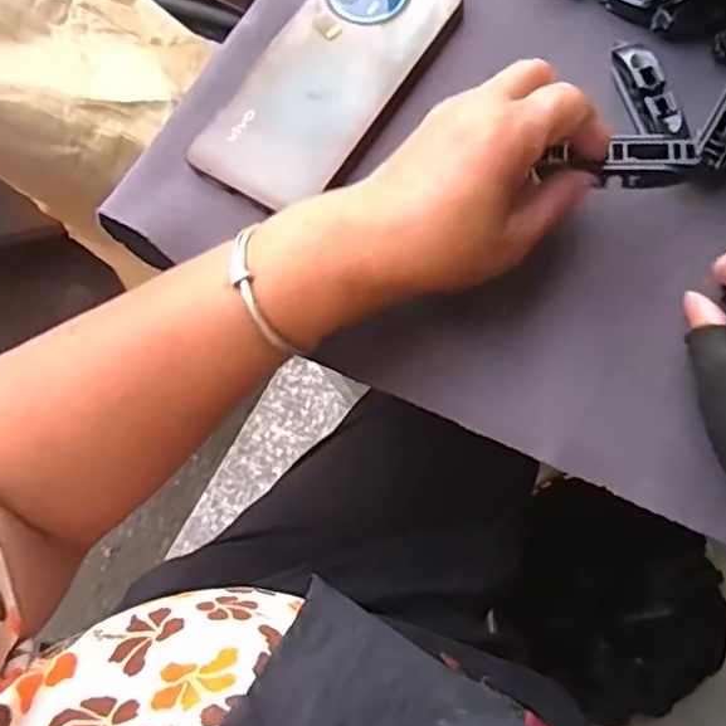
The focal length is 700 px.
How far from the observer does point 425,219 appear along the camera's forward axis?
0.278m

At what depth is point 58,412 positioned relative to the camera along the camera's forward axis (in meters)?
0.286

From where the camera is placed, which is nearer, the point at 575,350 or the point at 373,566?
the point at 575,350

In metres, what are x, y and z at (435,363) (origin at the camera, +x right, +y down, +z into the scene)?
(0.037, 0.000, 0.333)

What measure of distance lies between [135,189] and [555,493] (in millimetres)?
592

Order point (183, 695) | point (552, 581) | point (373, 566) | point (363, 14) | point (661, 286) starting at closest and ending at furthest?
point (183, 695) < point (661, 286) < point (363, 14) < point (373, 566) < point (552, 581)

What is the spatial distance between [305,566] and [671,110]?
1.078 feet

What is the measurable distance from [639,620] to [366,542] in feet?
1.416

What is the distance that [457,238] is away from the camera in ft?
0.923

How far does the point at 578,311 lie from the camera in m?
0.329

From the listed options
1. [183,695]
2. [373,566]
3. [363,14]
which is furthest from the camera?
[373,566]

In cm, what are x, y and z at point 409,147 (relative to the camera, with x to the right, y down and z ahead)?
(2.2, -9.4, 30.2)

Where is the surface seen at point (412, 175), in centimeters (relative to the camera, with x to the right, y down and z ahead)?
(2.2, -7.8, 28.8)

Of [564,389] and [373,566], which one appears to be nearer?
[564,389]

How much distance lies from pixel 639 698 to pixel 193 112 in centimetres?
66.6

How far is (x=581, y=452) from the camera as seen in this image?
31.5 centimetres

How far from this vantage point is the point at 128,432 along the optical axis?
30.4 centimetres

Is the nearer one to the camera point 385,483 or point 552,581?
point 385,483

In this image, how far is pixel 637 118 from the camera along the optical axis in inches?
13.73

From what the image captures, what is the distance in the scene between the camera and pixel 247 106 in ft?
1.242

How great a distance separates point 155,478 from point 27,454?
0.059 meters

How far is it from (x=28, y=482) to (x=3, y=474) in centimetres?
1.1

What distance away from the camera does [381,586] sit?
0.438 metres
